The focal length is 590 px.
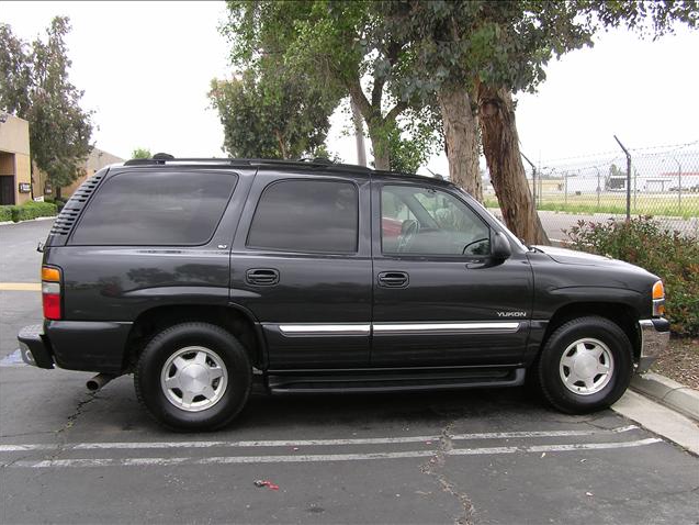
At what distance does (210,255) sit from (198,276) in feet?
0.56

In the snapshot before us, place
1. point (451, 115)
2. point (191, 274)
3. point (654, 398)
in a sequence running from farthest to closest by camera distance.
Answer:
point (451, 115) → point (654, 398) → point (191, 274)

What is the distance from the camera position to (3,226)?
2659cm

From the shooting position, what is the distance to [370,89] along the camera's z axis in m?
17.2

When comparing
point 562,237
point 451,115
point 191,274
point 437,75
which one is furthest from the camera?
point 562,237

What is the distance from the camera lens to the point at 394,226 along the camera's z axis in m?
4.52

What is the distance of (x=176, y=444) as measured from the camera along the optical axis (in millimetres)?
4143

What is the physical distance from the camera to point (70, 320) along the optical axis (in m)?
4.08

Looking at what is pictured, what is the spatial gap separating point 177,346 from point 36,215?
33.9m

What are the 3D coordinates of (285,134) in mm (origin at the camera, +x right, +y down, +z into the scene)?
(-3451, -6933, 31981)

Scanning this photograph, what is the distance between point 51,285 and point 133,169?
101 cm

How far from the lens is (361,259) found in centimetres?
433

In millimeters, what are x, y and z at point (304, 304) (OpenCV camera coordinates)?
(-321, 302, 4215)

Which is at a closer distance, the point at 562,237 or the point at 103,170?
the point at 103,170

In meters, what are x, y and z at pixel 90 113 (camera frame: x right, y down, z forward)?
(-18.85, -10.82, 42.92)

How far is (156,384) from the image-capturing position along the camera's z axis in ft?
13.7

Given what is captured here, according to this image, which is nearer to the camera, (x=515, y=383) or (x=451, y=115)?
(x=515, y=383)

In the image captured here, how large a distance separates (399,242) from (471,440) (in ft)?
5.03

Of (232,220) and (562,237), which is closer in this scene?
(232,220)

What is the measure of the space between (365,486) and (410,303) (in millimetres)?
1339

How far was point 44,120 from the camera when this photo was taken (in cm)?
4011

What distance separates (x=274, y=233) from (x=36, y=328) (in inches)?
76.4

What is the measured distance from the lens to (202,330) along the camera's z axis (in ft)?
13.8
